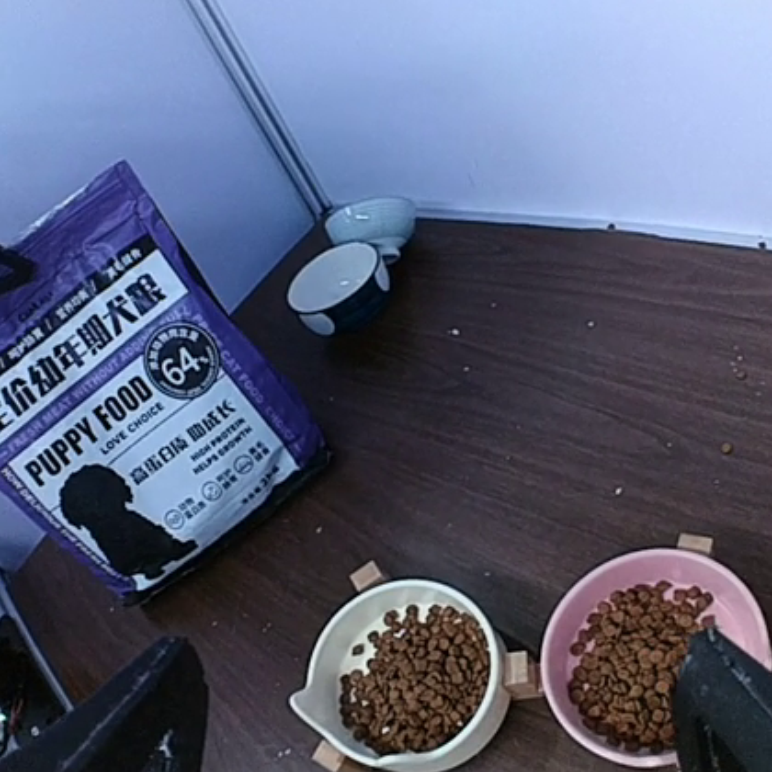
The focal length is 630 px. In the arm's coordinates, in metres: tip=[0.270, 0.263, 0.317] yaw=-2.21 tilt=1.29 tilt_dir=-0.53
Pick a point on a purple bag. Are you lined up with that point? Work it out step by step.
Purple bag: at (107, 396)
Where the gripper would land if it went straight down: below the image
Offset right in the image ≈ -0.323 m
Offset up in the image ≈ 0.280 m
Image right, in the arm's axes = (cos(yaw), sin(yaw)) = (cos(-2.21), sin(-2.21)) = (-0.597, -0.803)
Image up, in the arm's axes = (-sin(yaw), cos(yaw)) = (0.803, -0.597)
Move = offset right × image right + offset up × image up = -0.323 × (-0.597, -0.803) + 0.280 × (0.803, -0.597) = (0.418, 0.092) m
New position = tip + move = (0.270, 0.263) + (0.418, 0.092) = (0.688, 0.355) m
Length of the move = √(0.418² + 0.092²) = 0.428 m
Lined up (within 0.02 m)? 0.428 ≥ 0.02, so no
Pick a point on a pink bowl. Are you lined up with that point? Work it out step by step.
Pink bowl: at (736, 611)
Where the gripper would land if it went straight down: below the image
Offset right in the image ≈ 0.082 m
Offset up in the image ≈ 0.096 m
Image right, in the arm's axes = (cos(yaw), sin(yaw)) = (cos(-2.21), sin(-2.21)) = (-0.597, -0.803)
Image up, in the arm's axes = (-sin(yaw), cos(yaw)) = (0.803, -0.597)
Move = offset right × image right + offset up × image up = 0.082 × (-0.597, -0.803) + 0.096 × (0.803, -0.597) = (0.028, -0.123) m
New position = tip + move = (0.270, 0.263) + (0.028, -0.123) = (0.298, 0.140) m
Length of the move = √(0.028² + (-0.123)²) = 0.126 m
Lined up (within 0.02 m)? 0.126 ≥ 0.02, so no
